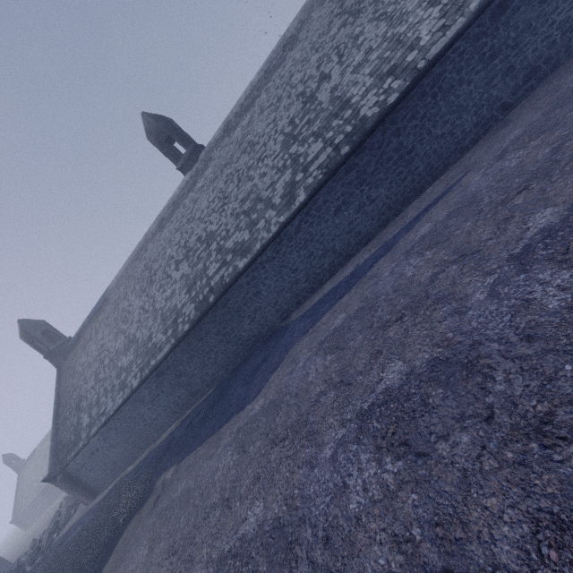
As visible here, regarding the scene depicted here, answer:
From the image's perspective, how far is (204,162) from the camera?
54.3 feet

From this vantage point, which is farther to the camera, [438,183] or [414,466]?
[438,183]

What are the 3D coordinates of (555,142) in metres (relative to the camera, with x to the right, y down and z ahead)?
(5.33, -2.85, 5.68)

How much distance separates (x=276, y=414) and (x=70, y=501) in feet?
111

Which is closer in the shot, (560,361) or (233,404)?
(560,361)

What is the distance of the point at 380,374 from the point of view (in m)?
4.82

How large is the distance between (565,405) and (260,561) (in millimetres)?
4208

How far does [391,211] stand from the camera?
10.4 m

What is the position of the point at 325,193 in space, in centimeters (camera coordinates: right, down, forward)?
(143, -340, 1050)

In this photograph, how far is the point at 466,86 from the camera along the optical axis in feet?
29.1

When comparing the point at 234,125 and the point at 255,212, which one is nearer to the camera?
the point at 255,212

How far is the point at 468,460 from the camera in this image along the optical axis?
2.82 meters

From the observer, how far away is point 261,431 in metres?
6.79

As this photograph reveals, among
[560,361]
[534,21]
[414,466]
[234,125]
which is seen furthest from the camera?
[234,125]

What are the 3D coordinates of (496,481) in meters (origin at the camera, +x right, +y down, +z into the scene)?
(1.85, 1.72, 2.53)

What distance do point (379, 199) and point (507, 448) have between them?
29.8 ft

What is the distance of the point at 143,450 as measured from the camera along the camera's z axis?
16797mm

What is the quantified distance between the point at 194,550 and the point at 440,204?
9.89 m

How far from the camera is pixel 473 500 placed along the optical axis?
256cm

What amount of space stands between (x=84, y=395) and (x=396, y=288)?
68.8 ft

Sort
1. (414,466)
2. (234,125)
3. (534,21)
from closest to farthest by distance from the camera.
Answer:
(414,466), (534,21), (234,125)

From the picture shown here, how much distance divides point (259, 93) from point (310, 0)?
14.9 feet

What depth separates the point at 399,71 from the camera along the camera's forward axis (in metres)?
9.25
